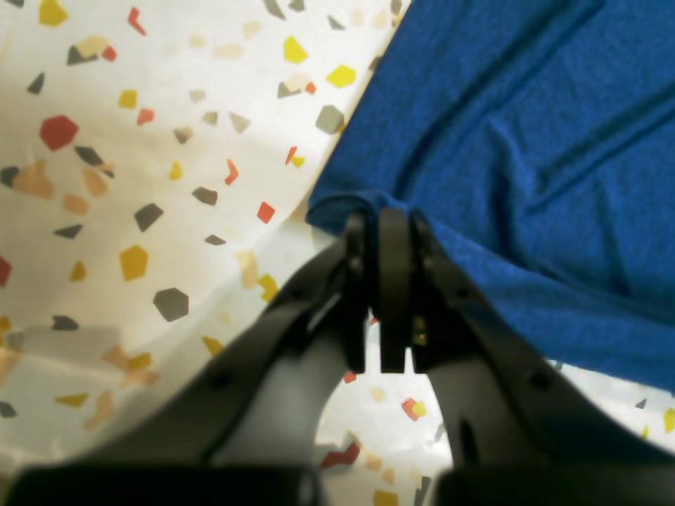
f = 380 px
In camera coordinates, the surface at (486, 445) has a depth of 6.6 centimetres.
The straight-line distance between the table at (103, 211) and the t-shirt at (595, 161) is 25.5 centimetres.
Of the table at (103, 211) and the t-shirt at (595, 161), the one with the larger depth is the t-shirt.
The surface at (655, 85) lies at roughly 21.4 centimetres from the camera.
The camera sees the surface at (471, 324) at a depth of 7.4 centimetres.
